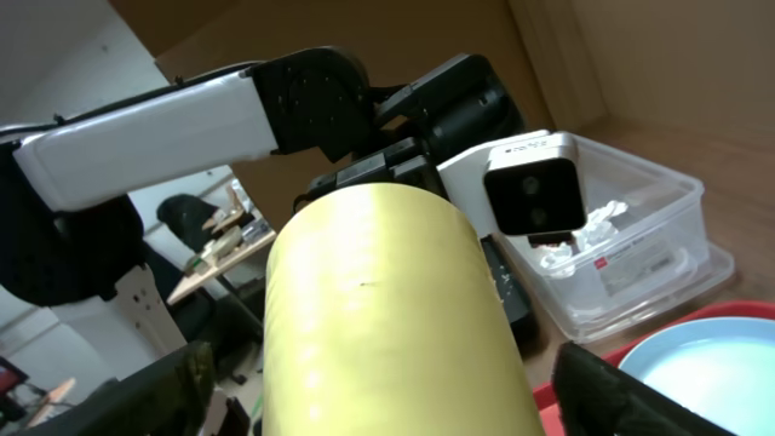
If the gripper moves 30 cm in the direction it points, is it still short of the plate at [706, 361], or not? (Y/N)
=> N
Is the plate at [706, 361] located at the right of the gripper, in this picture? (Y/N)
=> Y
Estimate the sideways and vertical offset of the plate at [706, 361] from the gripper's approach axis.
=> right: 28.4 cm, down: 18.8 cm
